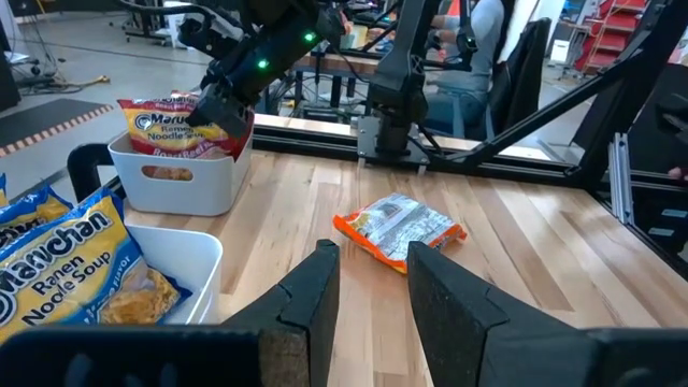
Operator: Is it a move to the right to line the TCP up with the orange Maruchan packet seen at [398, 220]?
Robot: Yep.
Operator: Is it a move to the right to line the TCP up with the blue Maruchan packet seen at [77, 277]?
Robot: Nope.
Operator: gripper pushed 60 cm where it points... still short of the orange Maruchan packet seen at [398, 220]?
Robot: Nope.
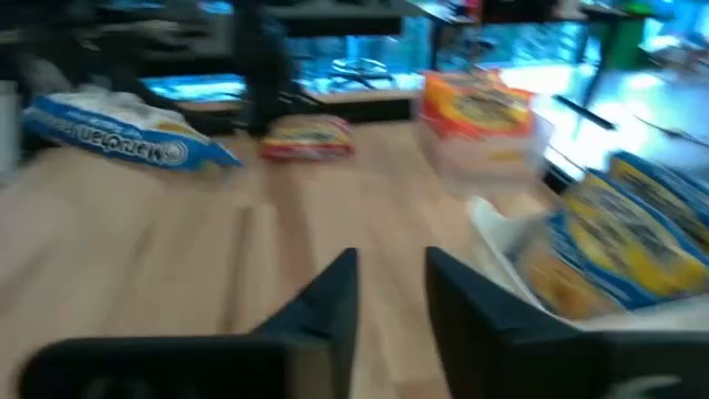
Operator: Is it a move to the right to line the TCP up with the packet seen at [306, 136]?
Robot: Nope.
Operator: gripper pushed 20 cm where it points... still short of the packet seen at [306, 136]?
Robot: Yep.
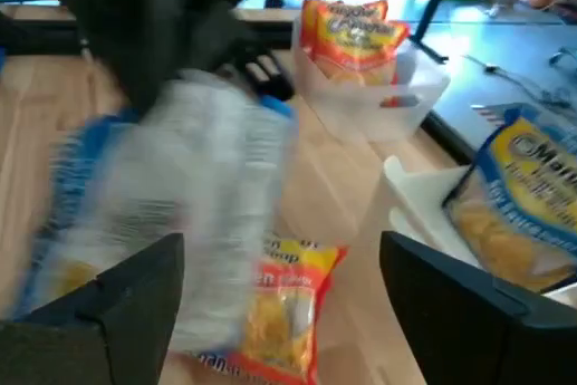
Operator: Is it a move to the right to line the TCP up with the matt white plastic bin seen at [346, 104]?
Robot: Yep.
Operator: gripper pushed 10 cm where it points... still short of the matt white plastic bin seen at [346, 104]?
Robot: Yep.
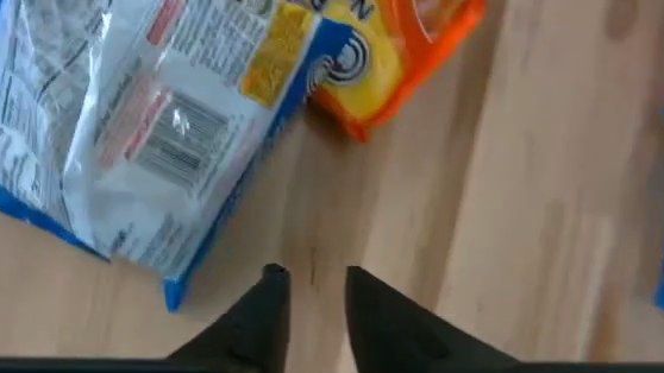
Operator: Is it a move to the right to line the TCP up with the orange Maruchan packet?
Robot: Yep.
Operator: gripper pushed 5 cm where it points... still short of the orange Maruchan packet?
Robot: Yep.
